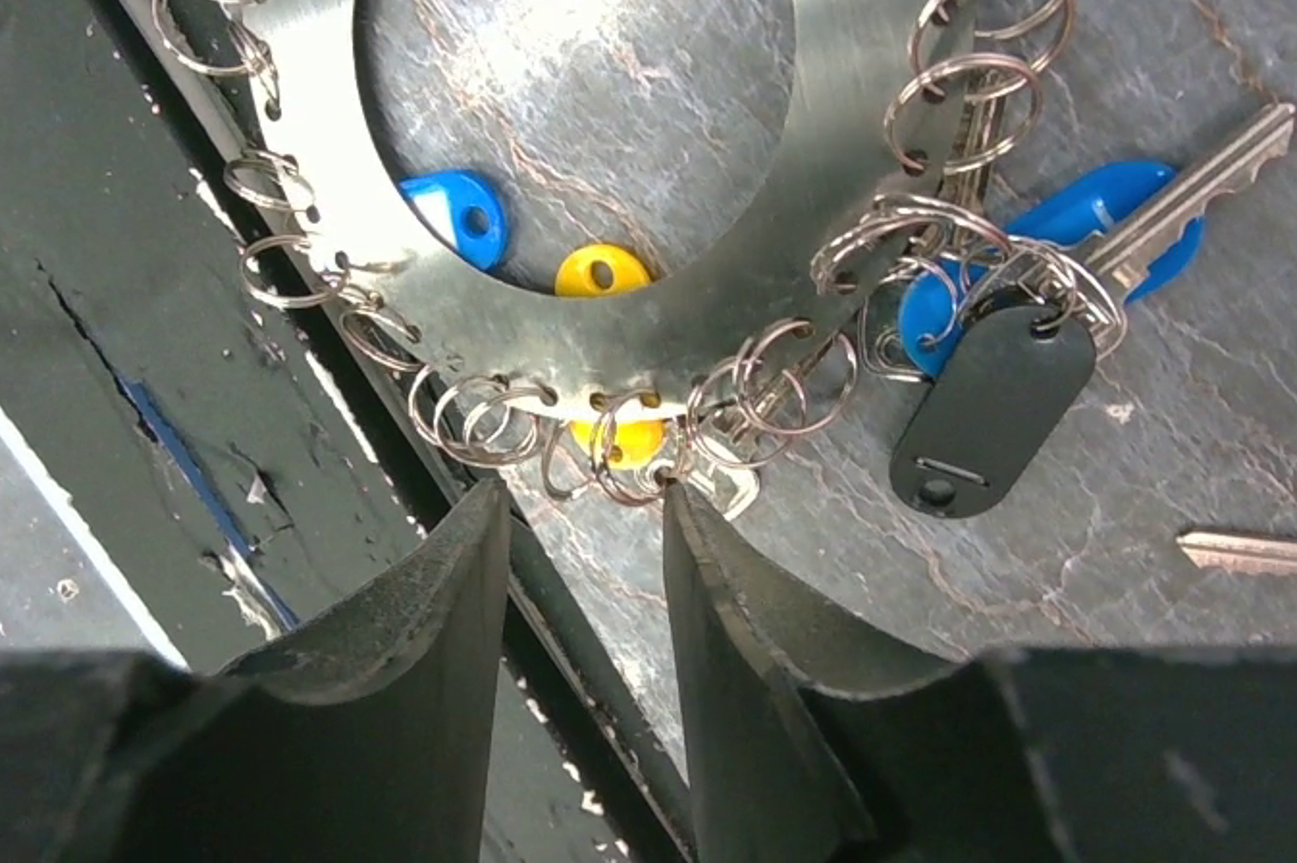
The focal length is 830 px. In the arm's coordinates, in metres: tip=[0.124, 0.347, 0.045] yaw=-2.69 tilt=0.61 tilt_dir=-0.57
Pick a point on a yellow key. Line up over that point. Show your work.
Yellow key: at (602, 270)
Spot straight below the gripper: (637, 432)
Error right in the image ≈ -0.009 m
Error up in the image ≈ 0.034 m
Image right, in the arm's axes = (cos(yaw), sin(yaw)) = (cos(-2.69), sin(-2.69)) = (-0.900, -0.436)
Image up, in the arm's axes = (-sin(yaw), cos(yaw)) = (0.436, -0.900)
Move = error right · image right + error up · image up = -0.009 · (-0.900, -0.436) + 0.034 · (0.436, -0.900) = (0.023, -0.027) m
New position = tip + move = (0.124, 0.347) + (0.023, -0.027) = (0.147, 0.320) m
Length of the move = √(0.023² + (-0.027)²) = 0.035 m
Lined up before the move (within 0.02 m)? 0.035 ≥ 0.02, so no
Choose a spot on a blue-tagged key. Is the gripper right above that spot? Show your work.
Blue-tagged key: at (453, 199)
Spot straight below the gripper: (637, 432)
Error right in the image ≈ -0.039 m
Error up in the image ≈ 0.048 m
Image right, in the arm's axes = (cos(yaw), sin(yaw)) = (cos(-2.69), sin(-2.69)) = (-0.900, -0.436)
Image up, in the arm's axes = (-sin(yaw), cos(yaw)) = (0.436, -0.900)
Move = error right · image right + error up · image up = -0.039 · (-0.900, -0.436) + 0.048 · (0.436, -0.900) = (0.056, -0.026) m
New position = tip + move = (0.124, 0.347) + (0.056, -0.026) = (0.180, 0.321) m
Length of the move = √(0.056² + (-0.026)²) = 0.062 m
Lined up (within 0.02 m)? 0.062 ≥ 0.02, so no
